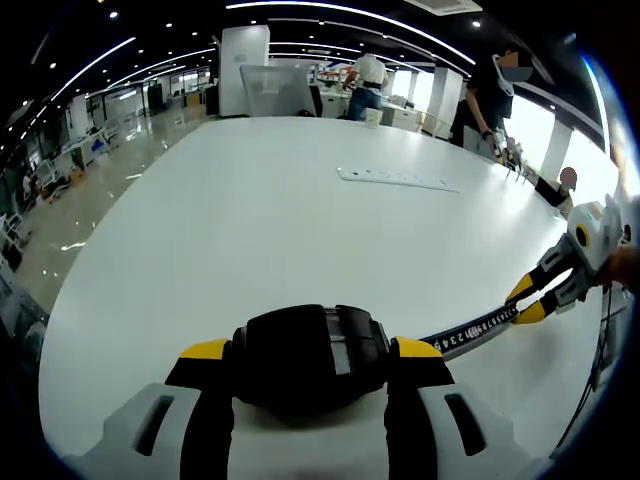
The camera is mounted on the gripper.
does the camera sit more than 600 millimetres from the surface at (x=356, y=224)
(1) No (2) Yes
(1)
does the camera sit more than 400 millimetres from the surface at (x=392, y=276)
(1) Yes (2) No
(2)
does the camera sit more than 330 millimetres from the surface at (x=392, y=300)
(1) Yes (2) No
(2)
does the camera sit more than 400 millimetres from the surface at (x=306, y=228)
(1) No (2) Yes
(1)
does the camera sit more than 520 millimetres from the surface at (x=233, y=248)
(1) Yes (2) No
(2)
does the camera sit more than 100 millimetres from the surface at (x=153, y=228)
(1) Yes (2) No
(1)
